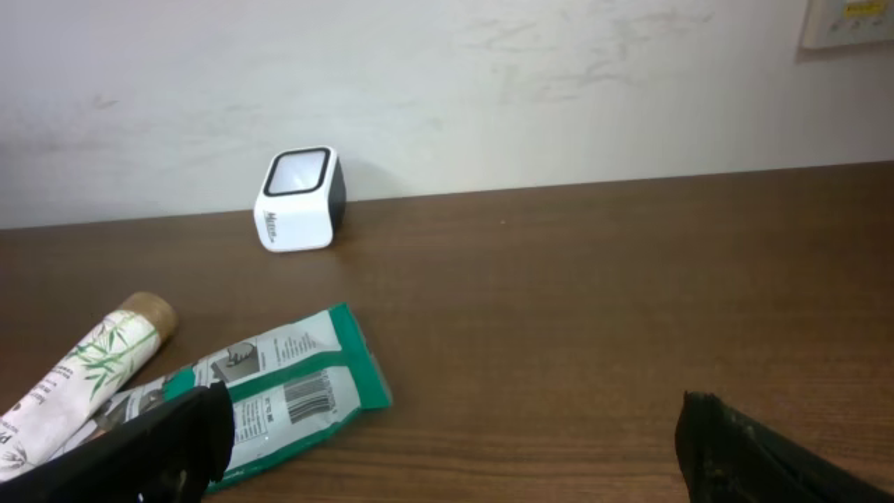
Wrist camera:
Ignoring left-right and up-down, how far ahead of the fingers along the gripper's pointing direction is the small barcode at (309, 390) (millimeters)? Still 175 mm.
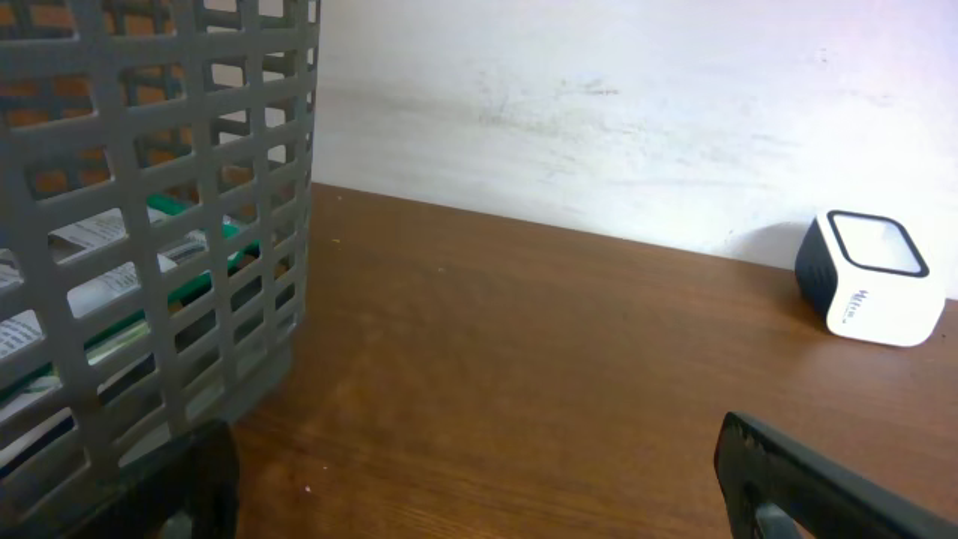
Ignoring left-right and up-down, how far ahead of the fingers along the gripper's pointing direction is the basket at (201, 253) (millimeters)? Still 130 mm.
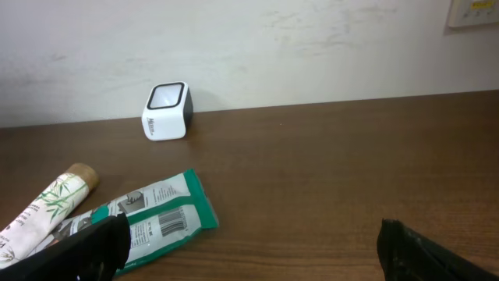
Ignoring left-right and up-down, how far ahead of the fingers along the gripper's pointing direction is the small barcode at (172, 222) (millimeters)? Still 168 mm.
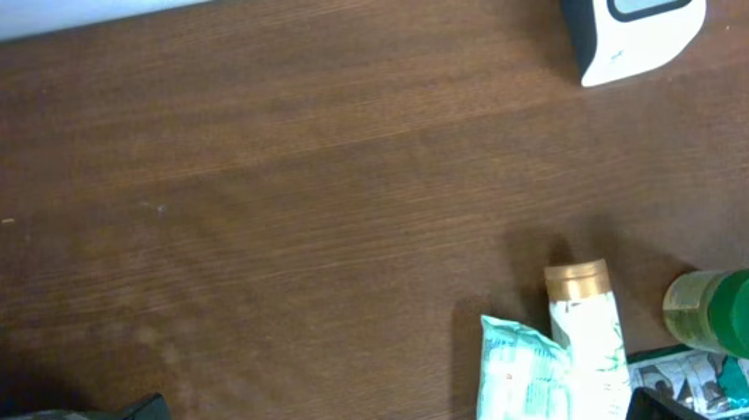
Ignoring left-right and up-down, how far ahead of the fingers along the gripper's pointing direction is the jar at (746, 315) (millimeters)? Still 194 mm.
